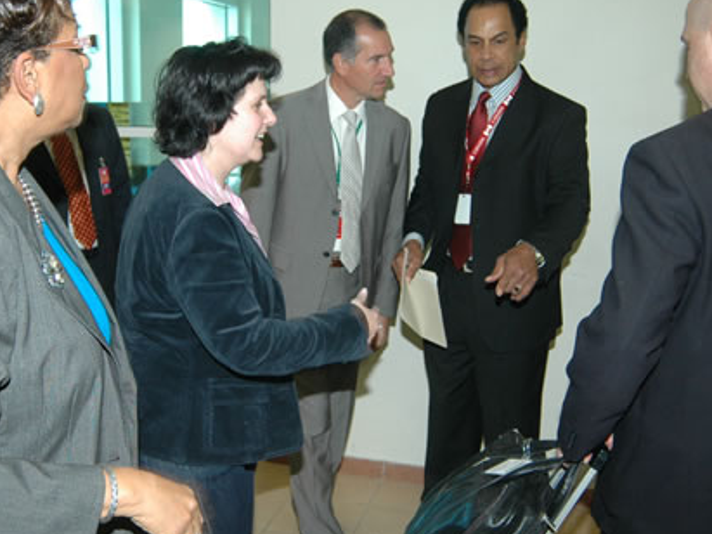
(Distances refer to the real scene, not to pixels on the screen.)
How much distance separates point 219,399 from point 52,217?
537 mm

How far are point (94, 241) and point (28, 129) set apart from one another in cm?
147

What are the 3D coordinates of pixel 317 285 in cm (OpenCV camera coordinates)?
(-14, 7, 250)

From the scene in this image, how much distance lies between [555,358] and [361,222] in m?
1.17

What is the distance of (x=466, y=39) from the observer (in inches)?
105

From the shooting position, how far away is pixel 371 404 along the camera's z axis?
3.39 meters

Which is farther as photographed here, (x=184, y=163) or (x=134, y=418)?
(x=184, y=163)

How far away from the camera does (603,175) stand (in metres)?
2.97

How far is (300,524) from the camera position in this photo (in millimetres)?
2569

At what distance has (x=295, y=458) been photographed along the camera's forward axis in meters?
2.58

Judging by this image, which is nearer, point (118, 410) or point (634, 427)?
point (118, 410)

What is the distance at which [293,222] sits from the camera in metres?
2.50

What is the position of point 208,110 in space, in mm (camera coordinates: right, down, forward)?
(-337, -359, 1539)

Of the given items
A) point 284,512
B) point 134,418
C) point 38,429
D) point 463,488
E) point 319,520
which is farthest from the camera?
point 284,512

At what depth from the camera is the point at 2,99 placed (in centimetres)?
101

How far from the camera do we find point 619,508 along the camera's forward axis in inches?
61.7

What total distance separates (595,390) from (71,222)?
1.78m

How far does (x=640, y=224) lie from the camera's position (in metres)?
1.41

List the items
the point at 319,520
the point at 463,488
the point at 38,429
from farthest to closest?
the point at 319,520 > the point at 463,488 > the point at 38,429

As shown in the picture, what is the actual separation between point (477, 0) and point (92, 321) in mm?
2091

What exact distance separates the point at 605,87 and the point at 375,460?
2.00 m

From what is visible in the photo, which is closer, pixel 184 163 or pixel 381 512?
pixel 184 163

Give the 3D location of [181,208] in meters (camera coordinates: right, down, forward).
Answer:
(-0.37, -0.12, 1.41)
